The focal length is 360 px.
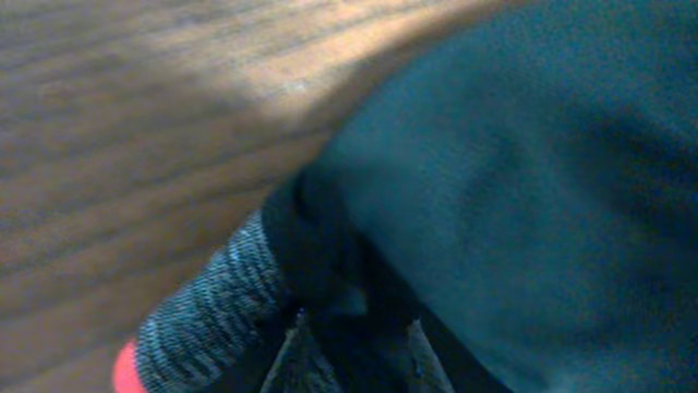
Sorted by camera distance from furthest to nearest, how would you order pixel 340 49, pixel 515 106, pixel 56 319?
1. pixel 515 106
2. pixel 340 49
3. pixel 56 319

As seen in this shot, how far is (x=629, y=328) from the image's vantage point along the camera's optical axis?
0.458ft

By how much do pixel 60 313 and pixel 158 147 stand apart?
4.8cm

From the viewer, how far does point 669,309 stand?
0.470ft

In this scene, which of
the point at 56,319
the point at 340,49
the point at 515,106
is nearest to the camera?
the point at 56,319

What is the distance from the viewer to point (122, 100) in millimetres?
93

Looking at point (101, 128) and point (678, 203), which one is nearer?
point (101, 128)

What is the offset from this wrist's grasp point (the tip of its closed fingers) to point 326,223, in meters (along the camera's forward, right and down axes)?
(0.020, -0.007, -0.025)

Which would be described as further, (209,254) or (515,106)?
(515,106)

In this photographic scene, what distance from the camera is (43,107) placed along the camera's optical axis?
8.8 centimetres

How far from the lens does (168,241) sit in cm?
9.5

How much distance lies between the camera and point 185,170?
9.7cm

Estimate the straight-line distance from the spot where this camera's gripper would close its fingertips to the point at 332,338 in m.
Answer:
0.018

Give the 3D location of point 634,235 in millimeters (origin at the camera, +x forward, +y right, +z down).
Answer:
(144, 116, 16)

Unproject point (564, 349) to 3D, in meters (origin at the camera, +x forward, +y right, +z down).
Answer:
(0.133, 0.081, 0.058)

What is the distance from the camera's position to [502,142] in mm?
134

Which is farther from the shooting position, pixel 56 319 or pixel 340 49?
pixel 340 49

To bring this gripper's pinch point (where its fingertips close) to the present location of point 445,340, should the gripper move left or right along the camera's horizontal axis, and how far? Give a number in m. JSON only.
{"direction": "right", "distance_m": 0.020}

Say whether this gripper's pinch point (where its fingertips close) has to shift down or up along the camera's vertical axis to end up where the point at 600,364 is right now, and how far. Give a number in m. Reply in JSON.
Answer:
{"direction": "down", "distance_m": 0.031}

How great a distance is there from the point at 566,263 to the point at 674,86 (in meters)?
0.092

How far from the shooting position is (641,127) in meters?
0.145

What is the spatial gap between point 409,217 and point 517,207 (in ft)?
0.145

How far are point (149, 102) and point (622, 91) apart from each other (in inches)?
6.86

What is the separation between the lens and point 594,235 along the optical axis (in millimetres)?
140

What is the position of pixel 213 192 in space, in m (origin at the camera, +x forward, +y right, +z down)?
(0.098, -0.039, -0.001)

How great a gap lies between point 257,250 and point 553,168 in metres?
0.115

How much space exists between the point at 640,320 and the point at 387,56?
0.144 m
